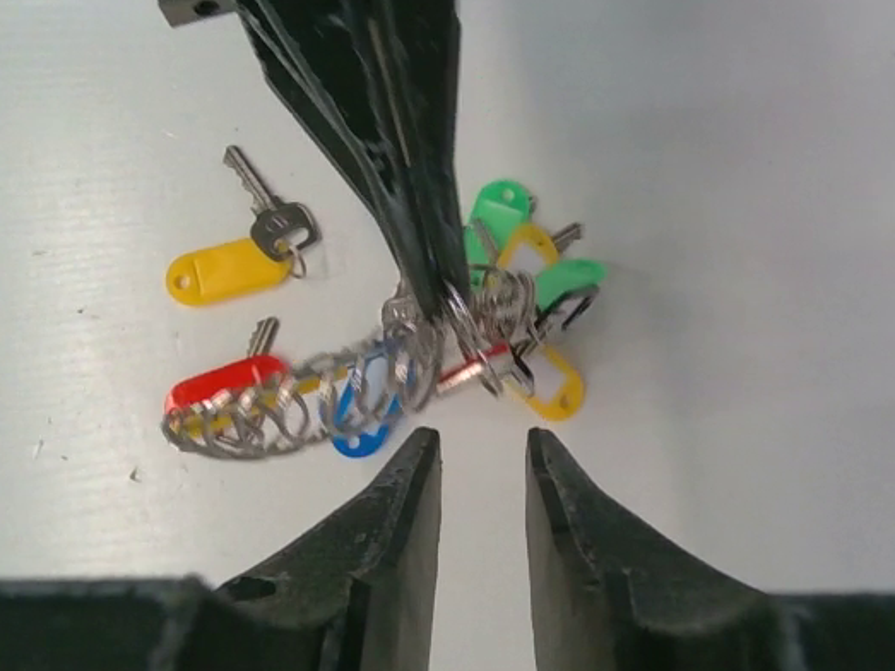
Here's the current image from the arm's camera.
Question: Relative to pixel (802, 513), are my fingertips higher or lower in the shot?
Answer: higher

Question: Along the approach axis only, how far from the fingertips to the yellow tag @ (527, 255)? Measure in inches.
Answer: 5.6

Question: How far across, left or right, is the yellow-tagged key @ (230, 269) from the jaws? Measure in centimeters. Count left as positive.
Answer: +10.0

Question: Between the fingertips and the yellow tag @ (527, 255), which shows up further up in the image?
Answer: the yellow tag @ (527, 255)

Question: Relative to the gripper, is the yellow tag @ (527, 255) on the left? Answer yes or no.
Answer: no

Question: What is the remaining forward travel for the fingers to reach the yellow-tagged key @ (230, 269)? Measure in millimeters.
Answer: 130

